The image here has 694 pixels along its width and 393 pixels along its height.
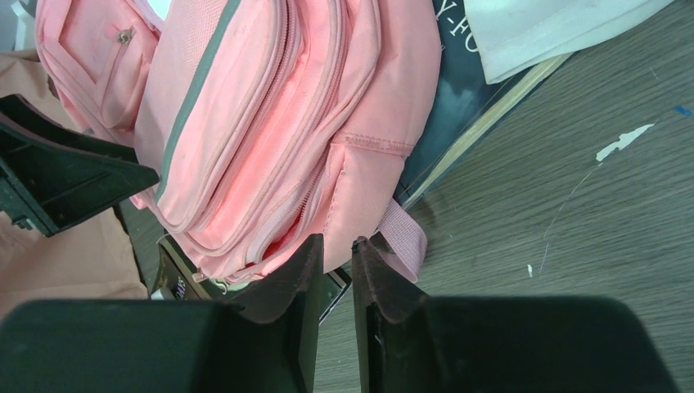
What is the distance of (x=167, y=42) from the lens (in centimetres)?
28.1

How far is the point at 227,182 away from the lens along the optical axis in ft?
0.84

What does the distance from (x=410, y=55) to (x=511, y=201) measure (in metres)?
0.11

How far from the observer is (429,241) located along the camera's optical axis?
0.857ft

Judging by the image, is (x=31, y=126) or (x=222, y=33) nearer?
(x=222, y=33)

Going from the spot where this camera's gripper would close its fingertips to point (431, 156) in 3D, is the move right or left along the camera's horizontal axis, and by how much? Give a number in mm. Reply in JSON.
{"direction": "right", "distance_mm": 59}

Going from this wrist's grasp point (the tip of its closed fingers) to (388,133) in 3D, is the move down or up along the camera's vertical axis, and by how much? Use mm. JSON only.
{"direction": "up", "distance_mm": 56}

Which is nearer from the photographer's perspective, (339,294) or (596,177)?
(596,177)

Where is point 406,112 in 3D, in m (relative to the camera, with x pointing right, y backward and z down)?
(0.036, -0.202, -0.050)

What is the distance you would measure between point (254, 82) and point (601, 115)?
19.9cm

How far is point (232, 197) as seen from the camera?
0.26 metres

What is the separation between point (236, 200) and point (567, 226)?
0.718 ft

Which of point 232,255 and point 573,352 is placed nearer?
point 573,352

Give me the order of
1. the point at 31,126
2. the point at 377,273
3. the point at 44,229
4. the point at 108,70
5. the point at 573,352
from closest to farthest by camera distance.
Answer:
the point at 573,352 < the point at 377,273 < the point at 44,229 < the point at 31,126 < the point at 108,70

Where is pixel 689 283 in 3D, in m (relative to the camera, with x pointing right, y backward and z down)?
(0.183, -0.185, 0.044)

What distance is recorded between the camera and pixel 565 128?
204mm

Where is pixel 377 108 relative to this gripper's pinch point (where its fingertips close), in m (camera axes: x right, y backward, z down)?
(0.022, -0.046, -0.069)

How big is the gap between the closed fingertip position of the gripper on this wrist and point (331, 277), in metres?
0.16

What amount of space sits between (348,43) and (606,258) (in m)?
0.19

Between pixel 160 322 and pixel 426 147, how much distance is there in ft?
0.68

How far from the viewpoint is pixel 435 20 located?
0.703ft

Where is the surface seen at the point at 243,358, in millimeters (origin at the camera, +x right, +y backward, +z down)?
(-14, -48, 21)

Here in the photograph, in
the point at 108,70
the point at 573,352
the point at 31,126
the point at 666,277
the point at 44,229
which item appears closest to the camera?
the point at 573,352

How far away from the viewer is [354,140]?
0.639 feet

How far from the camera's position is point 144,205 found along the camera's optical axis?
368mm

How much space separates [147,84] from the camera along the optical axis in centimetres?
31.2

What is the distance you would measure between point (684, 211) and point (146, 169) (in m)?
0.36
